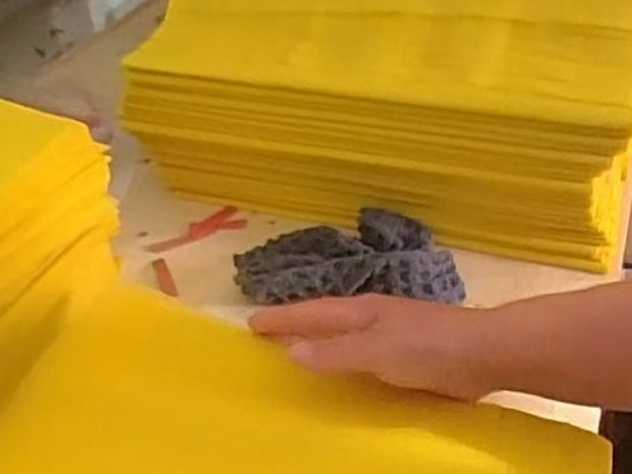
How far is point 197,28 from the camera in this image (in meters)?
0.613

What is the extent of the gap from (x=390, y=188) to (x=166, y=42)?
19.9 centimetres

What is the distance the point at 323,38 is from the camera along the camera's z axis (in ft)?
1.902

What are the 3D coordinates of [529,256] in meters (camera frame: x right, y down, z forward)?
(0.165, 0.015, 0.598)

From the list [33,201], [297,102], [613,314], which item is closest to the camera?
[613,314]

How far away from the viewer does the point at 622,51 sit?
0.527m

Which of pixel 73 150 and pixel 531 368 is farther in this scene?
pixel 73 150

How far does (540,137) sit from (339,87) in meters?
0.140

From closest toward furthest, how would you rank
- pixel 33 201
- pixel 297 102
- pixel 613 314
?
pixel 613 314, pixel 33 201, pixel 297 102

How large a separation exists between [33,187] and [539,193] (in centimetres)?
33.1

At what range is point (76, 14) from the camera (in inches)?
41.17

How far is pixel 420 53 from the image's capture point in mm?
551

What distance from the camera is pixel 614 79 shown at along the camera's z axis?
1.692ft

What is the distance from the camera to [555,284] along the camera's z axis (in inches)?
22.75

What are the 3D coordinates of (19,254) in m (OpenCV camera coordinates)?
(-0.179, 0.011, 0.483)

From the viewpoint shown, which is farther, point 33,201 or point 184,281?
point 184,281

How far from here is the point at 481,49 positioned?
54.3cm

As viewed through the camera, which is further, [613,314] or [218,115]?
[218,115]

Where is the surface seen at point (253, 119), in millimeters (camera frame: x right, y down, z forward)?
(-45, -87, 587)

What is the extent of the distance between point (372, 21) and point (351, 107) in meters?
0.072

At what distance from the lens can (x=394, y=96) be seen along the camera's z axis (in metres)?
0.534

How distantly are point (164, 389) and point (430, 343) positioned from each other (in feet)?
0.516

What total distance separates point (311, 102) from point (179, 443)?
255mm
